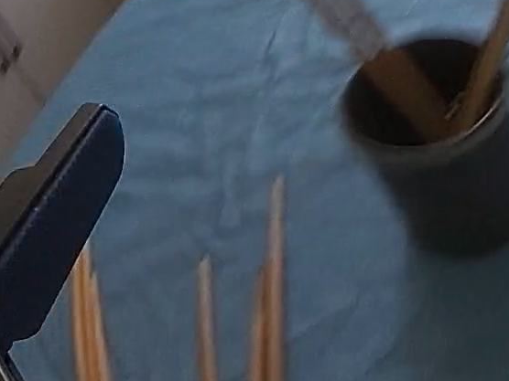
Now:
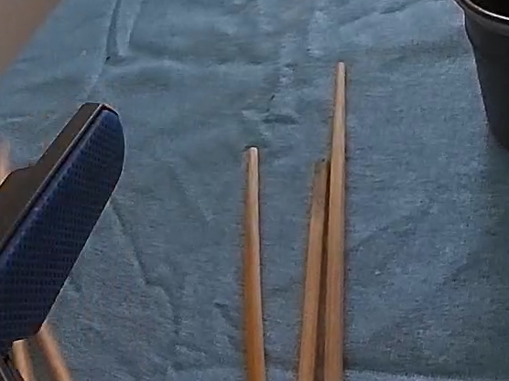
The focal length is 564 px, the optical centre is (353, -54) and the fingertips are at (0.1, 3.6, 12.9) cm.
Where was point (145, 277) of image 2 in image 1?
[119, 372]
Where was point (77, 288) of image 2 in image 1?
[63, 377]
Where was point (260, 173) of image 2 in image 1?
[211, 279]
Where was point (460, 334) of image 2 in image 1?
out of view
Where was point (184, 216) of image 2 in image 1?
[149, 319]
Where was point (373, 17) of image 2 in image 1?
[306, 132]
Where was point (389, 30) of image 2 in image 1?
[320, 144]
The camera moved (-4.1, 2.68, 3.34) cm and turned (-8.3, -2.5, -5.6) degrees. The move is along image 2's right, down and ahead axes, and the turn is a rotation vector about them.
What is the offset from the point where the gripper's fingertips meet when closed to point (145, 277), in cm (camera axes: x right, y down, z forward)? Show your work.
Same point in image 1: (119, 372)
Lens distortion: too large to triangulate
Depth by eye ≈ 25.0 cm
Right of the camera ≈ -11.2 cm
Down from the camera ≈ 17.8 cm
Offset = (right, down, depth) - fingertips = (-11.2, 17.8, 25.0) - (0.1, 3.6, 12.9) = (-11.3, 14.2, 12.1) cm
Would the fingertips close on that exact spot? no
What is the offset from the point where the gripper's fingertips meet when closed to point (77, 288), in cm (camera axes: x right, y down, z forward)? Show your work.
Same point in image 1: (63, 377)
Lens distortion: too large to triangulate
Depth by eye ≈ 24.9 cm
Right of the camera ≈ -15.8 cm
Down from the camera ≈ 19.5 cm
Offset = (right, down, depth) - fingertips = (-15.8, 19.5, 24.9) - (0.1, 3.6, 12.9) = (-15.9, 15.9, 12.0) cm
Would the fingertips close on that exact spot? no
